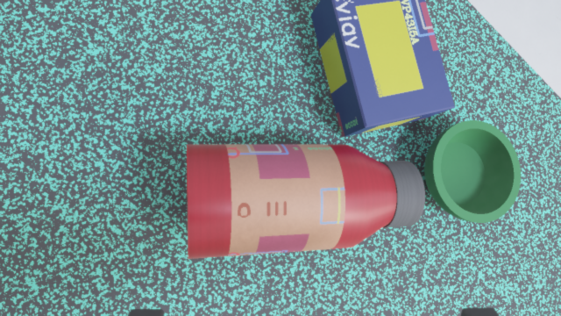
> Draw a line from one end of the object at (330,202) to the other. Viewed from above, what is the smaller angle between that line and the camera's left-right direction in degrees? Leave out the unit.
2
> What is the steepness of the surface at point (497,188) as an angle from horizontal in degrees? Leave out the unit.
70
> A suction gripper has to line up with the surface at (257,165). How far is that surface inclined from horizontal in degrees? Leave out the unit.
32
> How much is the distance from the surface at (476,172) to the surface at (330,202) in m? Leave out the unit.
0.11
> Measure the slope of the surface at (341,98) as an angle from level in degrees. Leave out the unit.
90
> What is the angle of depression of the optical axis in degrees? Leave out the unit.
75
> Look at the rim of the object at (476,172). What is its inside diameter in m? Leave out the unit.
0.04
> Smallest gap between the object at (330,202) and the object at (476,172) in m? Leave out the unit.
0.02
